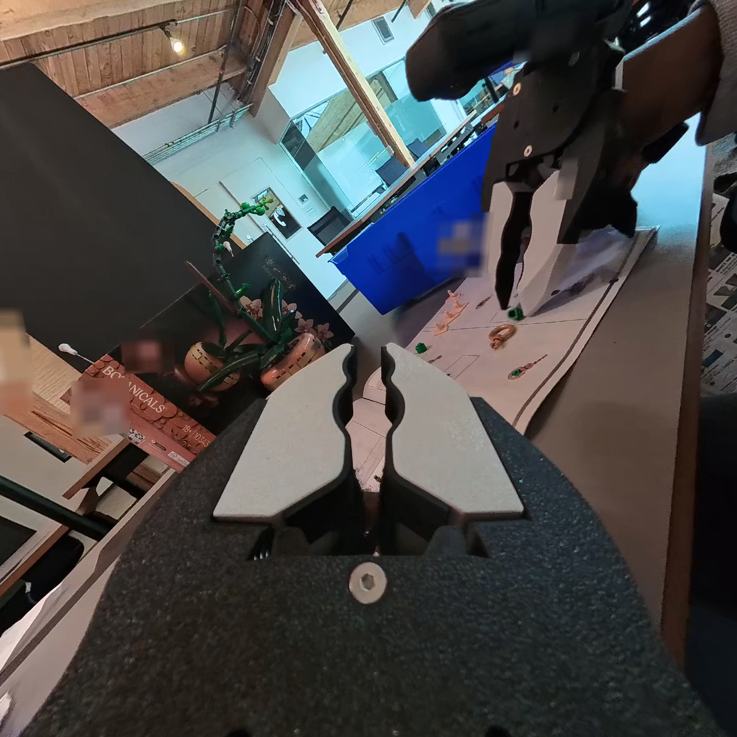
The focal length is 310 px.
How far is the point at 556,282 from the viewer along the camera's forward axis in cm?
20.7

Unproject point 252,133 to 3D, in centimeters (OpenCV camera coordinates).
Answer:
(-184.1, -374.6, 491.9)

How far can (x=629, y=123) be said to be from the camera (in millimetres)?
188

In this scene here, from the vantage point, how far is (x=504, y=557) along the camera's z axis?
5.6cm

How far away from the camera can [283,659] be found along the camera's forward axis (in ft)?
0.14

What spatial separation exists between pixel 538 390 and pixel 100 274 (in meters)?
0.54

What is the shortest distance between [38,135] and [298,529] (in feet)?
2.25

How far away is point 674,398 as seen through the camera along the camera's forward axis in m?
0.13

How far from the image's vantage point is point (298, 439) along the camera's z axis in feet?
0.27

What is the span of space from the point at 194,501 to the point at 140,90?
550.5cm

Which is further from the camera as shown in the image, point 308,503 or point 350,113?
point 350,113

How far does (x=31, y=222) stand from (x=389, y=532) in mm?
583

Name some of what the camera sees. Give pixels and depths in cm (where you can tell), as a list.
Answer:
- blue bin (406, 263): 37.3 cm
- ring (502, 335)
- booklet (558, 359): 18.3 cm
- stud (514, 314): 24.0 cm
- partly built orchid model (295, 359): 32.3 cm

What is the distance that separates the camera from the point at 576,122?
0.550ft

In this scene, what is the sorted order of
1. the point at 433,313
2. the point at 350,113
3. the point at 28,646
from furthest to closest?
1. the point at 350,113
2. the point at 28,646
3. the point at 433,313

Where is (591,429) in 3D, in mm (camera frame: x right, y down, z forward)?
(101, 28, 140)

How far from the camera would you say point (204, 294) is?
0.36m

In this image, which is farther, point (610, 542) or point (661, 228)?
point (661, 228)
